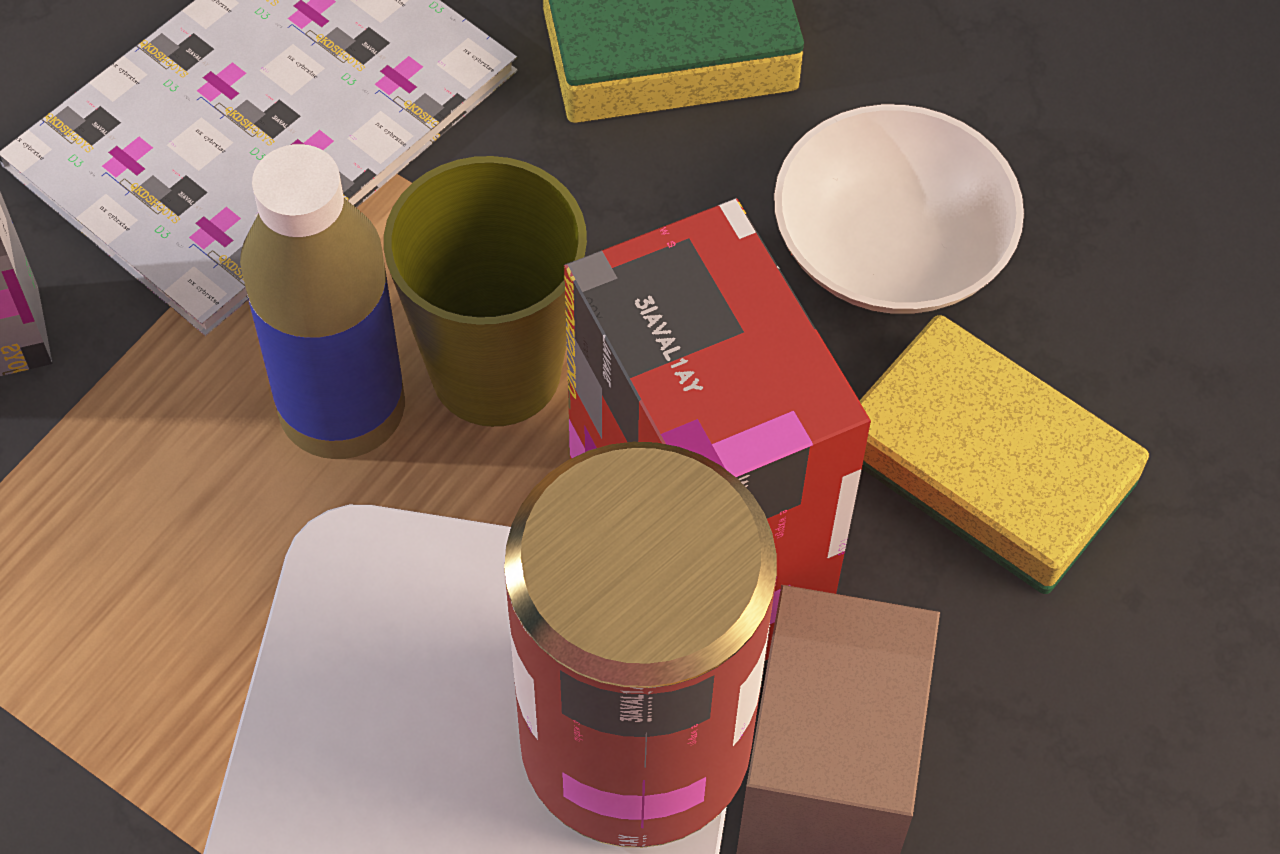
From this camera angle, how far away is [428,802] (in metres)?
0.644

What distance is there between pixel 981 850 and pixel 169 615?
317 mm

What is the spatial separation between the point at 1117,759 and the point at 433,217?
0.328 m

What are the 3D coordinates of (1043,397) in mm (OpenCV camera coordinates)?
(158, -12, 891)

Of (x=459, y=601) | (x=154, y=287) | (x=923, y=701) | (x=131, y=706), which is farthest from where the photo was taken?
(x=154, y=287)

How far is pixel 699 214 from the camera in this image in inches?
30.01

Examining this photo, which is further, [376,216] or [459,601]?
[376,216]

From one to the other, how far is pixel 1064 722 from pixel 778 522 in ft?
0.543

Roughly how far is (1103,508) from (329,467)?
30.2 cm

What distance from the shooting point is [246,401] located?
914 millimetres

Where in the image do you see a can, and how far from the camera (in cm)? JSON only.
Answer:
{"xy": [638, 639], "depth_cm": 53.7}

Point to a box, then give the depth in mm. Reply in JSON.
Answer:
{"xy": [839, 726], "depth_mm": 772}

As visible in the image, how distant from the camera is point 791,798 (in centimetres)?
76.4

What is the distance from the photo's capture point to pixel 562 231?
86.5 cm

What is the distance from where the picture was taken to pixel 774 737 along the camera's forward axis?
0.770 metres

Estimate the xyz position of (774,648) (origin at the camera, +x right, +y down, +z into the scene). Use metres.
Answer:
(0.046, 0.077, 0.786)

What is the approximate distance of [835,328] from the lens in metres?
0.935

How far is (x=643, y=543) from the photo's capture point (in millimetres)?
549

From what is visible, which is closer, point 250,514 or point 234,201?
point 250,514
